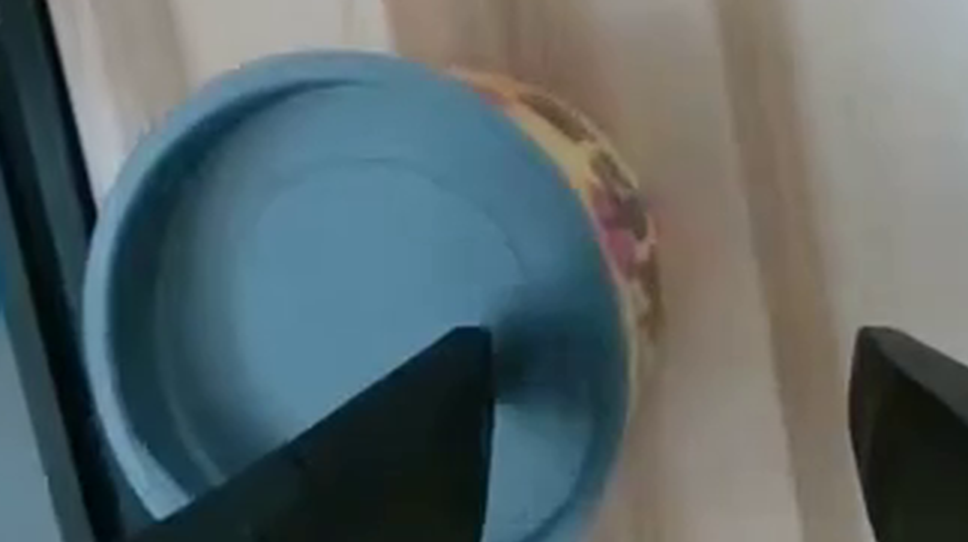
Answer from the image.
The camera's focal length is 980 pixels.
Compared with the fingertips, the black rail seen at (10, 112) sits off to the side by 4 inches to the left.
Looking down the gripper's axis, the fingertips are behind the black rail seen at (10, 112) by 2 inches.
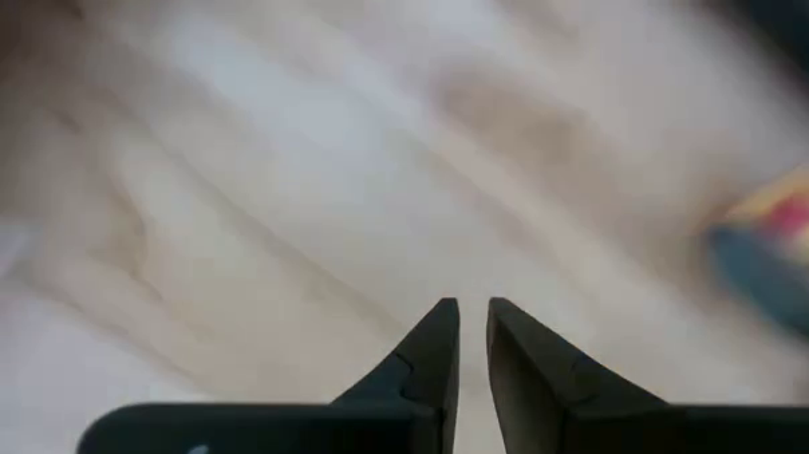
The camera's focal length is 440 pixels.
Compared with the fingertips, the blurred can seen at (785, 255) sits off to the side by 6 inches to the right.
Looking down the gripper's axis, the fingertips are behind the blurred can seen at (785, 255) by 3 inches.
